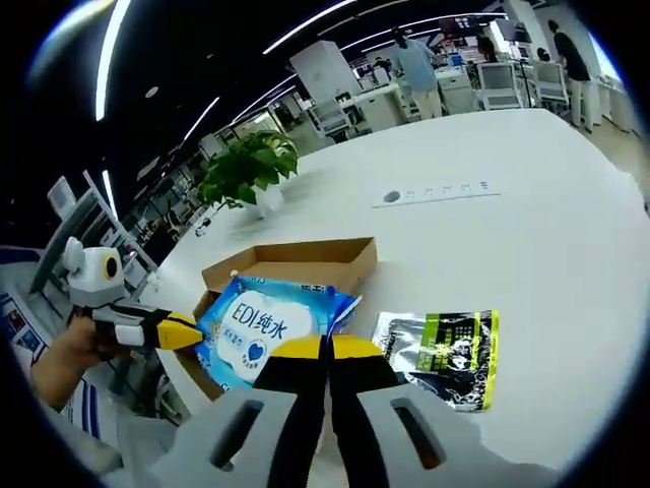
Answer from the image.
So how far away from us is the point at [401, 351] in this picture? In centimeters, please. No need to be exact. Close to 22 centimetres.
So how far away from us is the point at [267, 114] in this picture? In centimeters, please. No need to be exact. Close to 538 centimetres.
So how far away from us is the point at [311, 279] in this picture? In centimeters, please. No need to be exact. Close to 33 centimetres.
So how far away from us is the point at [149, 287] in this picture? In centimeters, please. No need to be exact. Close to 107 centimetres.
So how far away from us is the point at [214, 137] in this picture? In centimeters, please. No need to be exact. Close to 552 centimetres.
